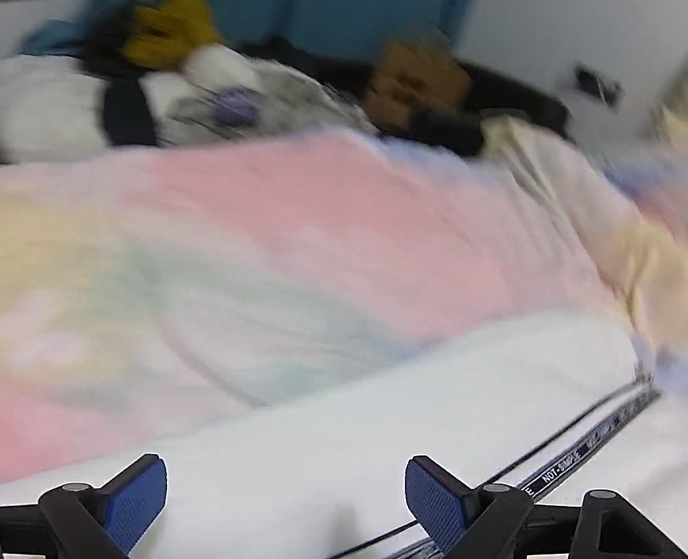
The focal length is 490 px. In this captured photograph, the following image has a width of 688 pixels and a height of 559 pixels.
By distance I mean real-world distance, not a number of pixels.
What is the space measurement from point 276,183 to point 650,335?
1.626 ft

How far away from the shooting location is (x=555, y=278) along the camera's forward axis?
0.584m

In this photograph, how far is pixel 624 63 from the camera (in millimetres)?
1352

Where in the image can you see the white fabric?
(348, 415)

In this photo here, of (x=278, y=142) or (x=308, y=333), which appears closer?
(x=308, y=333)

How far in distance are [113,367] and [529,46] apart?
183.1 cm

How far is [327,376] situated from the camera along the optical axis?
0.345 metres

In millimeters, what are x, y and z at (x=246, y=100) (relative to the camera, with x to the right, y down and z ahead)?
(-211, -415, 1062)

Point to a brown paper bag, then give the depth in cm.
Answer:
[414, 80], 149.4 cm

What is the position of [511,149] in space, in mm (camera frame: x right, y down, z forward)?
(294, -231, 807)

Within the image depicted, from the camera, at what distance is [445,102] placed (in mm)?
1520

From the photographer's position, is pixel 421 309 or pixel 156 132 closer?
pixel 421 309

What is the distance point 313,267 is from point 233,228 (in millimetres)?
88

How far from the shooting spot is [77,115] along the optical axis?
35.93 inches

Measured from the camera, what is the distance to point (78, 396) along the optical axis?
0.277 meters

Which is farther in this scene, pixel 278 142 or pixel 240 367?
pixel 278 142

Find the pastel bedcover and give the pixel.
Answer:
[217,257]

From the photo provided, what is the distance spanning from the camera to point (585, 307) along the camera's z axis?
1.837ft

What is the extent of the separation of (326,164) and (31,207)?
1.138 ft

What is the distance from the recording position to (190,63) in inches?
41.10
